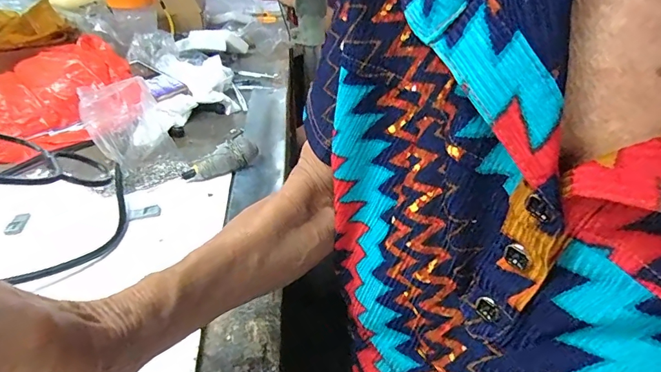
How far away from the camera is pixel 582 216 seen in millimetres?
152

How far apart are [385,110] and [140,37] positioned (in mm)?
595

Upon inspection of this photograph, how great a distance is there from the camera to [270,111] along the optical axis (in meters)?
0.589

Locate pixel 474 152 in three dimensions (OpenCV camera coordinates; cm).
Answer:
(6.1, -1.4, 17.8)

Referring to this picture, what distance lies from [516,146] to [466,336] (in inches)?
4.53

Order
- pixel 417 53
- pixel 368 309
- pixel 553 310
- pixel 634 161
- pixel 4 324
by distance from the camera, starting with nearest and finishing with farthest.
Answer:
pixel 4 324
pixel 634 161
pixel 553 310
pixel 417 53
pixel 368 309

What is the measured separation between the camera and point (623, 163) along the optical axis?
0.432 ft

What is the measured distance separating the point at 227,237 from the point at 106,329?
8.9 cm

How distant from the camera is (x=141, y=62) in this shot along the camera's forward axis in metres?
0.670

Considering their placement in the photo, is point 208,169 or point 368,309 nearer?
point 368,309

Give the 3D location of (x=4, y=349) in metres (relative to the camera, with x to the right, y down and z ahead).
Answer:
(-0.078, 0.039, 0.100)

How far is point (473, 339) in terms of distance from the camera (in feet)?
0.700

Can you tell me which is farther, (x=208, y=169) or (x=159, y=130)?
(x=159, y=130)

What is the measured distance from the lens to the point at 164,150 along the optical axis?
48.8cm

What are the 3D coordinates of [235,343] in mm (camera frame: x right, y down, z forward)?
(-63, 105, 280)

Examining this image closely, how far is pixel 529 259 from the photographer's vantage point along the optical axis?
0.179 meters

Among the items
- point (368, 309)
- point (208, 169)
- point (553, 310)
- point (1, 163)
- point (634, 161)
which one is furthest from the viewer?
point (1, 163)

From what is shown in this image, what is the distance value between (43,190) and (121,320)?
1.255 ft

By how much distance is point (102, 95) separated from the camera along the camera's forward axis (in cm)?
41.9

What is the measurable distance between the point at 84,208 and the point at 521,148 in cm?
48.5

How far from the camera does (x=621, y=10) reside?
0.429 ft

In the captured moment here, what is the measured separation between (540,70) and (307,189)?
0.170 meters

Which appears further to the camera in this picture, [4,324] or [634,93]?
[634,93]
